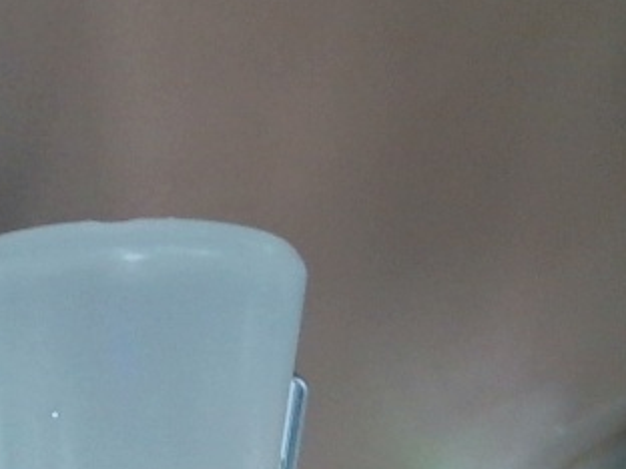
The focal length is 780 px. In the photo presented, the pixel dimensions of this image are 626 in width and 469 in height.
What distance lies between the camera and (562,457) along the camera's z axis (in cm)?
95.8

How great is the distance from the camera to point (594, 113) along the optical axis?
620mm

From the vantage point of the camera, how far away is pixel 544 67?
21.94 inches

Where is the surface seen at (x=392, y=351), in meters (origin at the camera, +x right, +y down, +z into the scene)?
(0.062, 0.095, 0.634)

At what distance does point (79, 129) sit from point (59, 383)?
280 millimetres

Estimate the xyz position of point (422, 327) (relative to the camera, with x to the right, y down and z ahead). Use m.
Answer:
(0.086, 0.075, 0.639)

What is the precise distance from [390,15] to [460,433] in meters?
0.464

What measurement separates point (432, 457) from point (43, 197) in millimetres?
521

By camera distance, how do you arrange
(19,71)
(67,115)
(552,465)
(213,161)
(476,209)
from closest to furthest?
1. (19,71)
2. (67,115)
3. (213,161)
4. (476,209)
5. (552,465)

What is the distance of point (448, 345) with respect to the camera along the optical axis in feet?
2.217

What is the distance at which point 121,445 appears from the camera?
11.5cm

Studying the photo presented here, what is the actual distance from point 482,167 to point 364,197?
104mm

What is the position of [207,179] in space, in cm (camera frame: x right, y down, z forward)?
(-6.0, -3.1, 43.7)

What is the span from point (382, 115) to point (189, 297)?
388 millimetres

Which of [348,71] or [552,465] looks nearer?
[348,71]

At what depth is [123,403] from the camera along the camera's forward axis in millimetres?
115

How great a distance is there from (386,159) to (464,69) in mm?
73

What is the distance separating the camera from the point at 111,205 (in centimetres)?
40.8

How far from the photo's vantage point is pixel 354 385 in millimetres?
628

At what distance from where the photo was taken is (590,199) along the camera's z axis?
2.232 ft

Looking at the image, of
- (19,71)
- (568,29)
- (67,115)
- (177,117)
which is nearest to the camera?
(19,71)

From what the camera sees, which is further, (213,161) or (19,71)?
(213,161)

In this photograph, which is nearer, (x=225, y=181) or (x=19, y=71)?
(x=19, y=71)
